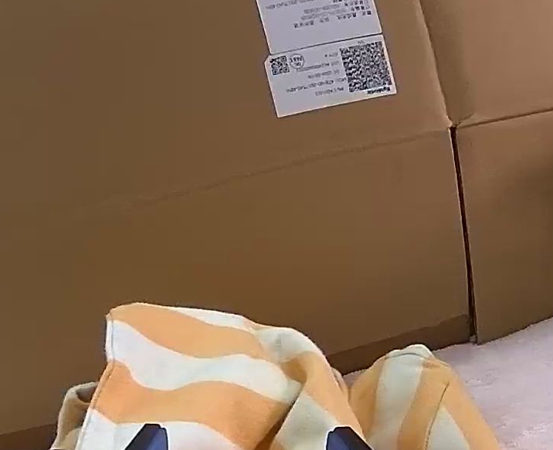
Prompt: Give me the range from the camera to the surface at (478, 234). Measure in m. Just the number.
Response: 0.399

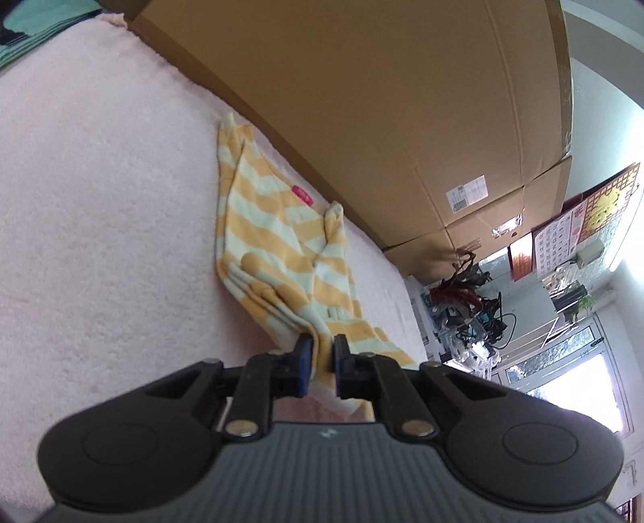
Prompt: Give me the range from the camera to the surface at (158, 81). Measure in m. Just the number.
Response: 0.239

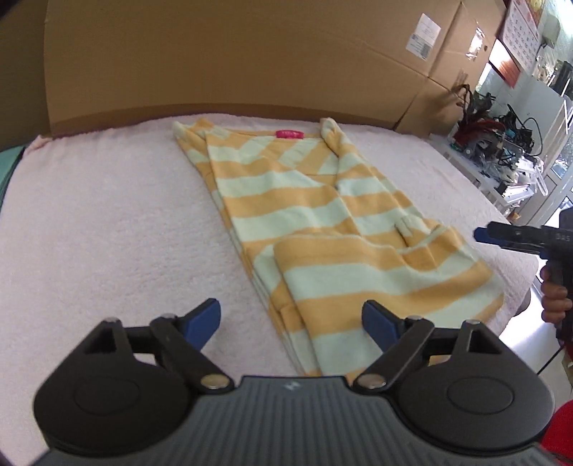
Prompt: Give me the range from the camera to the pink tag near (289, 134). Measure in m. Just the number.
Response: 0.351

